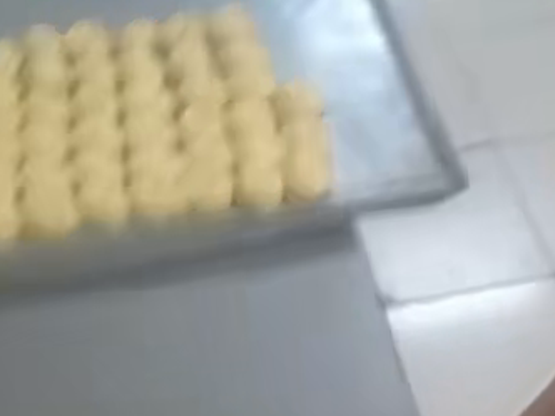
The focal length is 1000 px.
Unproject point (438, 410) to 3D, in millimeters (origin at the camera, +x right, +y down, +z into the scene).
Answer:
(248, 311, 1563)

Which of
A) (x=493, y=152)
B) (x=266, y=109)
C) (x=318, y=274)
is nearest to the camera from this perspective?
(x=318, y=274)

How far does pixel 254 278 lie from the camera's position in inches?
27.95

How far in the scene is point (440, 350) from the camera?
1605 millimetres

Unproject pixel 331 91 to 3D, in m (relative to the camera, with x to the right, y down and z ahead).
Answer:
(0.044, -0.095, 0.805)

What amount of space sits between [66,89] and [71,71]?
0.02 metres

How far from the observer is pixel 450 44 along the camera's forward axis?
77.93 inches

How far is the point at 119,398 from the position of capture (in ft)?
2.21

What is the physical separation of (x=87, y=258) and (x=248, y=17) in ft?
0.86

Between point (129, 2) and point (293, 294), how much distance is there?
1.122ft

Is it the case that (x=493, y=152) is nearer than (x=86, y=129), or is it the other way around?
(x=86, y=129)

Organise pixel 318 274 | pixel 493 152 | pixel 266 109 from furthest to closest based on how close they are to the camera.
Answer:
pixel 493 152 → pixel 266 109 → pixel 318 274

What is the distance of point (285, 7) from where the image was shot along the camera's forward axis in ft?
2.83

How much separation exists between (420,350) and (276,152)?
0.91 metres

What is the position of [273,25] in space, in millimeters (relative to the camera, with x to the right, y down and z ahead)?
(-4, -156, 845)

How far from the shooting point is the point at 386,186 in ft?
2.45

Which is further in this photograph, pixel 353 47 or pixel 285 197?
pixel 353 47

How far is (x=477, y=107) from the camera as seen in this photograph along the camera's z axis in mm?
1876

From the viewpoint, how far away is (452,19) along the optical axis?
2023 mm

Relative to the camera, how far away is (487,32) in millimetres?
2001

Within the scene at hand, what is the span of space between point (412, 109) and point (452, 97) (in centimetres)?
111.3

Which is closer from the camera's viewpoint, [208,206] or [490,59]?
[208,206]

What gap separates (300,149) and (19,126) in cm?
22.1
